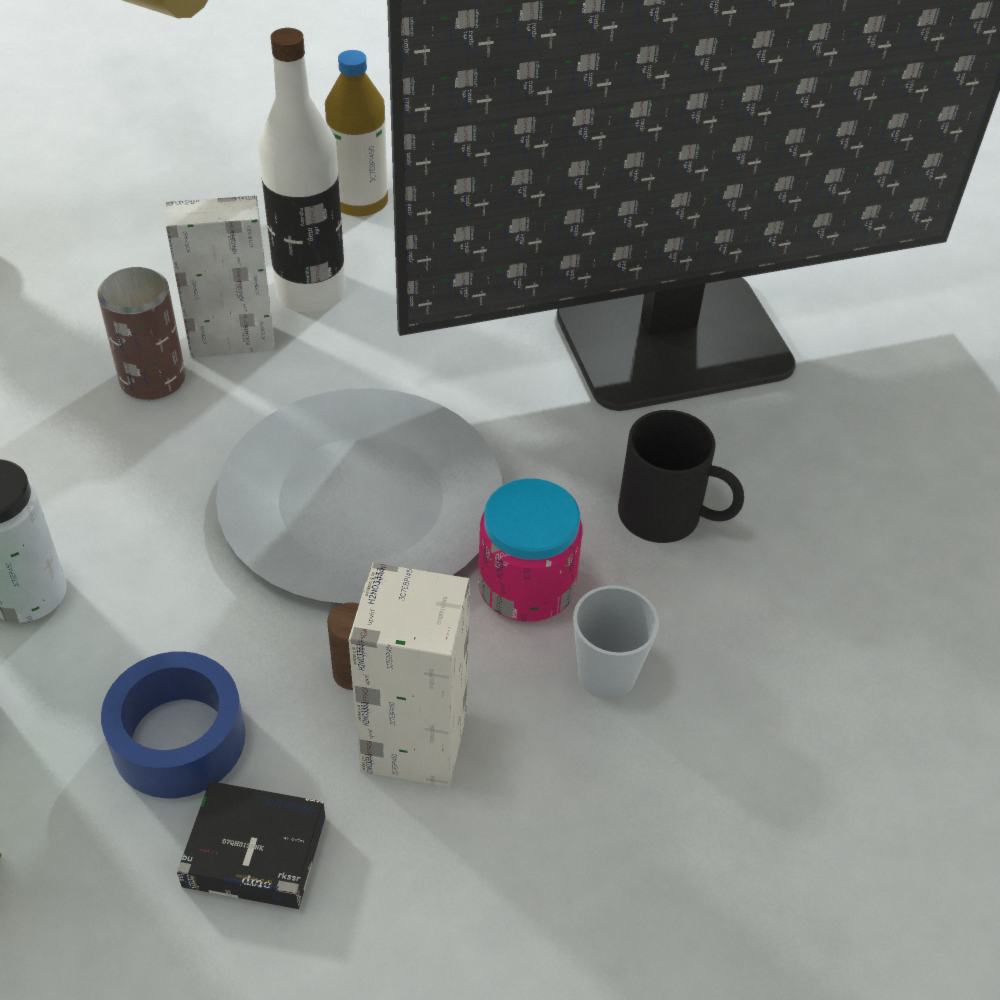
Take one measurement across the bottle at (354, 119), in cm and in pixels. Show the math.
Actual size ~ 18.6 cm
Opposite edges: (352, 50), (359, 215)
Size in pixels = sqrt((359 - 352)**2 + (215 - 50)**2) = 165 px
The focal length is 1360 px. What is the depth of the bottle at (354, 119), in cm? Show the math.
Depth = focal length * actual size / size in pixels = 1360 * 18.6 / 165 = 153.3 cm
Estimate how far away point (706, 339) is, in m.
1.428
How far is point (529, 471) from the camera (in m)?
1.311
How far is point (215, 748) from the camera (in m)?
1.049
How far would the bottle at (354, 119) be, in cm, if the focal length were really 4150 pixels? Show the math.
Depth = focal length * actual size / size in pixels = 4150 * 18.6 / 165 = 467.8 cm
